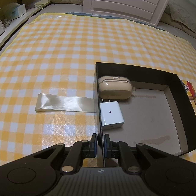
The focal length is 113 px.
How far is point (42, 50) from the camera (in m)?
0.268
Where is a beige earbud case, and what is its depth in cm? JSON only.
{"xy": [114, 88], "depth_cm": 20.6}
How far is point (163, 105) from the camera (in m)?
0.252
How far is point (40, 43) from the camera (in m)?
0.279
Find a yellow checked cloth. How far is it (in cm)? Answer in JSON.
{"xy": [56, 49], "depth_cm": 27.9}
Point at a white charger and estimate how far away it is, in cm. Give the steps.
Position in the image: (111, 116)
Opposite edges: (110, 102), (113, 128)
Span in pixels = √((113 − 110)² + (128 − 102)²) = 26 px
Real span ≈ 4.7 cm
Depth = focal length × real span / span in pixels = 113 × 4.7 / 26 = 20.4 cm
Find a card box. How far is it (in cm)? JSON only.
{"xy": [189, 88], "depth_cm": 28.1}
